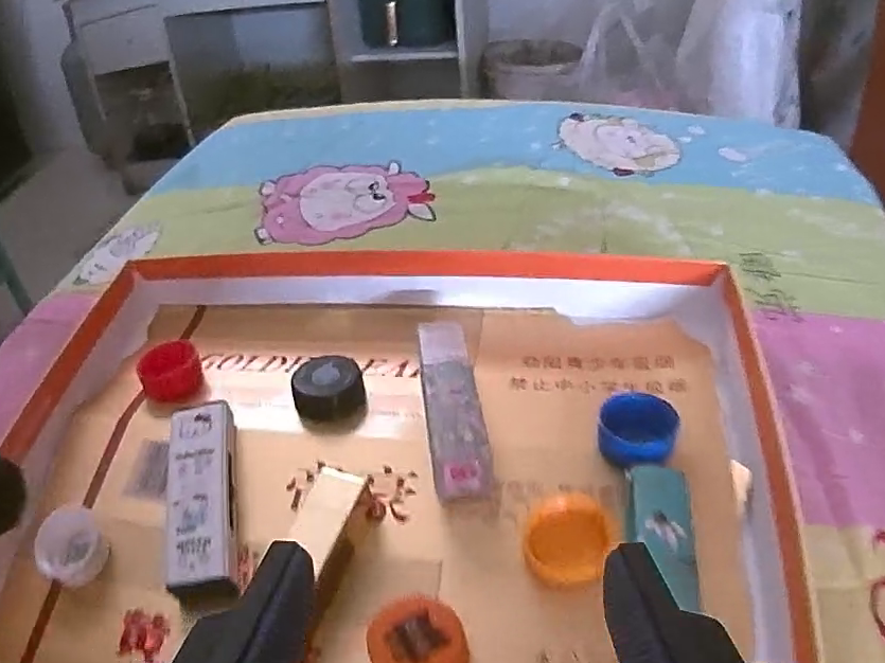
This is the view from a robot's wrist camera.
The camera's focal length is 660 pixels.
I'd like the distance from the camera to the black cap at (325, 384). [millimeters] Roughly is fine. 253 millimetres
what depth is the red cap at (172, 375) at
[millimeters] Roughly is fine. 265 millimetres
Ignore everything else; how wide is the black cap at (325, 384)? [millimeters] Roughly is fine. 29 millimetres
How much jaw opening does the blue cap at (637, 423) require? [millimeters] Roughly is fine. 30 millimetres
